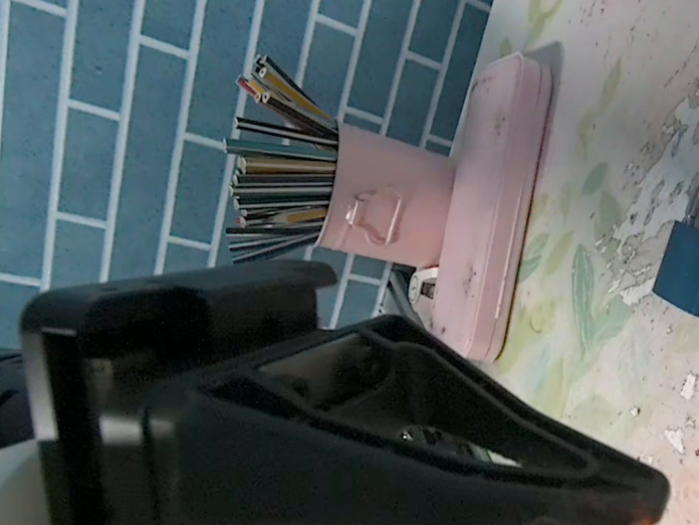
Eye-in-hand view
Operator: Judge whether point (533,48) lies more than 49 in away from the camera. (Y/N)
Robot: N
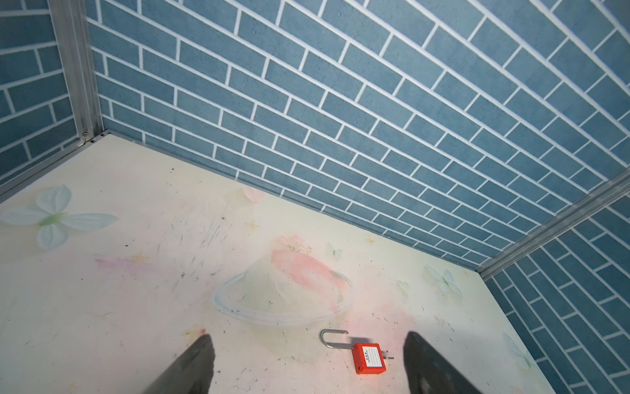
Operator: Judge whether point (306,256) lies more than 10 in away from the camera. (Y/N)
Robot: Y
